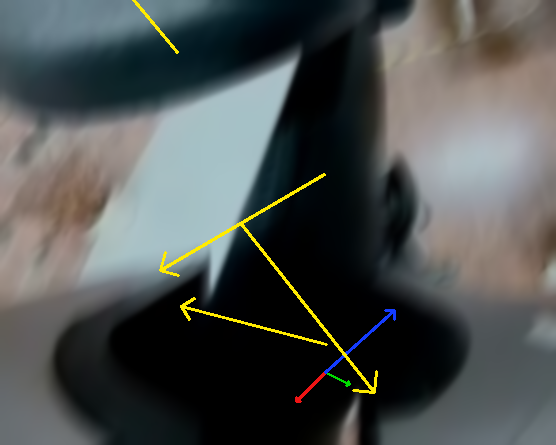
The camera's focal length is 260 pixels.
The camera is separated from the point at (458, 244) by 918mm.
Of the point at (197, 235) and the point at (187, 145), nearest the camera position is the point at (197, 235).
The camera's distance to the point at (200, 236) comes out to 498mm.
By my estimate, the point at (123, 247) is 604mm from the camera.
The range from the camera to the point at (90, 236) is 675mm.
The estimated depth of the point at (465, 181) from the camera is 960mm.
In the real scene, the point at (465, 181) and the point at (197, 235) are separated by 1044mm, point to point.
